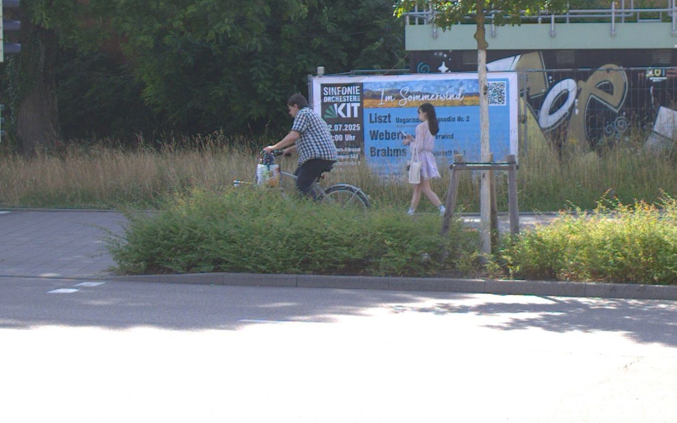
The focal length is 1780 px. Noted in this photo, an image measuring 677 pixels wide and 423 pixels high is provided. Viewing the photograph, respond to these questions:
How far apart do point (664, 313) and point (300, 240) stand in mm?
4379

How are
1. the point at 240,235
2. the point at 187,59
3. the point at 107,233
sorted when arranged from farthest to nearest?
the point at 187,59 > the point at 107,233 > the point at 240,235

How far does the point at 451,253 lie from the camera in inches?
718

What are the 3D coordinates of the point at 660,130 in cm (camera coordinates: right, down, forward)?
(504, -126, 2782)

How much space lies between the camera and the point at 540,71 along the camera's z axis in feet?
89.3

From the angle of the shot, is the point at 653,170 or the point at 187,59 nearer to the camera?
the point at 653,170

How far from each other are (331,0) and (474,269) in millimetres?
18884

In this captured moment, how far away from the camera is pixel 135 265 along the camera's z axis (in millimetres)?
19542

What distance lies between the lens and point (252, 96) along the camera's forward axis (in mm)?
36240

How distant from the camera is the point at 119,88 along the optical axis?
133ft

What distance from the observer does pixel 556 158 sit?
2630 centimetres

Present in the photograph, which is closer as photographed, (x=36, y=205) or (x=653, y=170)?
(x=653, y=170)

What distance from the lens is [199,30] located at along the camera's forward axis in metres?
30.6

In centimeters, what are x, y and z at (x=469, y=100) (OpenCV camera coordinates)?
(203, -171, 2746)

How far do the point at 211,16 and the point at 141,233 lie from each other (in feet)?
25.8

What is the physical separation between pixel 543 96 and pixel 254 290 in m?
11.2

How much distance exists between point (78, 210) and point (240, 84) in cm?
988

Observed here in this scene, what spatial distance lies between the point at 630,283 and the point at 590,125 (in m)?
11.3

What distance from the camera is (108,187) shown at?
27919mm

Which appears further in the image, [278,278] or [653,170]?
[653,170]

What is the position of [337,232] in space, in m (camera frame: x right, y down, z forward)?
(-0.01, 0.21, 18.29)

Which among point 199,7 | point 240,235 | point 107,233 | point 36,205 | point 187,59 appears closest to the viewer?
point 240,235

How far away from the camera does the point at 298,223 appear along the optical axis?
61.4ft
